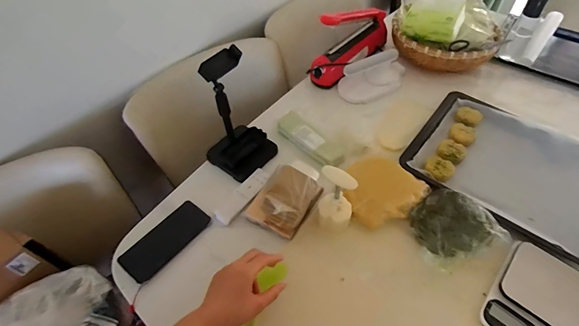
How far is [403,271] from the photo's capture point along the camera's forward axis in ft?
1.790

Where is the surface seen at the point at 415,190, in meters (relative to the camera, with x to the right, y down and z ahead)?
(0.251, 0.054, 0.630)

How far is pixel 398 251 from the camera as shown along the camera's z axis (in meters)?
0.563

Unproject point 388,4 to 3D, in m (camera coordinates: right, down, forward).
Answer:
(0.465, -0.738, 1.464)

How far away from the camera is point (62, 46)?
1.795 ft

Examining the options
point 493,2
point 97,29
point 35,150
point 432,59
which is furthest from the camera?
point 493,2

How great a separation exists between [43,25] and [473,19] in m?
0.999

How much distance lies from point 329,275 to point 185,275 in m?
0.264

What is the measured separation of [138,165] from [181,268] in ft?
1.145

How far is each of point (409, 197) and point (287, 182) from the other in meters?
0.244

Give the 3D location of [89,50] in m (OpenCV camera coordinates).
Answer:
(-0.352, -0.199, 0.595)

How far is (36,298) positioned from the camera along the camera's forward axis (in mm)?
572

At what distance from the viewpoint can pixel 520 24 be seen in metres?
0.859

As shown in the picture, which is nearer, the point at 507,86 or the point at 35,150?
the point at 35,150

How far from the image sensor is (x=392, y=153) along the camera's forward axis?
2.328ft

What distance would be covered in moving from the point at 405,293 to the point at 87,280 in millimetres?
550

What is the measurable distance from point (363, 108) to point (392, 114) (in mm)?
79

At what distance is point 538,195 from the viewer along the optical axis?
642 mm

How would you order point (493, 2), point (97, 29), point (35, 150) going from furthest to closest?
1. point (493, 2)
2. point (35, 150)
3. point (97, 29)

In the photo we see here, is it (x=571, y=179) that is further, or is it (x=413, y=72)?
(x=413, y=72)

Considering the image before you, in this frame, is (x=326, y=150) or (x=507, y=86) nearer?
(x=326, y=150)

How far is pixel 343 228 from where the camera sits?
597 mm

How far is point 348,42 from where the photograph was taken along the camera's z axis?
0.889 meters
